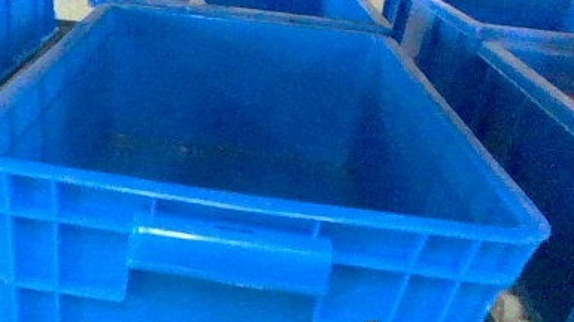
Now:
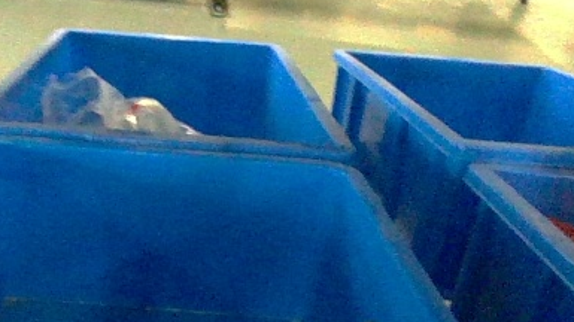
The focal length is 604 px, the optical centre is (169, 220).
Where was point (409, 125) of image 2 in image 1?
[440, 21]
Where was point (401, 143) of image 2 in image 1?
[434, 39]
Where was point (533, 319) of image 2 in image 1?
[514, 139]
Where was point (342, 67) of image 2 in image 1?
out of view
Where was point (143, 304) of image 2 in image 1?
[219, 145]
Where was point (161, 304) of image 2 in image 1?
[233, 146]
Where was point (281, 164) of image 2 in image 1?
[333, 32]
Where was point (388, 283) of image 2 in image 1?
[406, 96]
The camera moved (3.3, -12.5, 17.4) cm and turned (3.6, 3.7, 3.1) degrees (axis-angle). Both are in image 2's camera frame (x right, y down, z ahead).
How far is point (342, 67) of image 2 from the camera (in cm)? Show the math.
In image 1: out of view, so can't triangulate
Estimated depth ≈ 89.6 cm
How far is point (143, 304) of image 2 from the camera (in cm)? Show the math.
In image 1: (219, 145)
Lens distortion: small
Corrected for the turn = (219, 145) rotated by (-3.6, -3.7, -3.1) degrees = (177, 182)
Parallax in y = 182 - 304 = -122 px
Pixels from centre = 182 - 220 = -38 px
Depth = (focal length * move down - pixels from centre * move ahead) / parallax = (604 * (-12.5) - (-38) * 17.4) / (-122) = (-7550 - (-661.2)) / (-122) = -6888.8 / (-122) = 56.5 cm
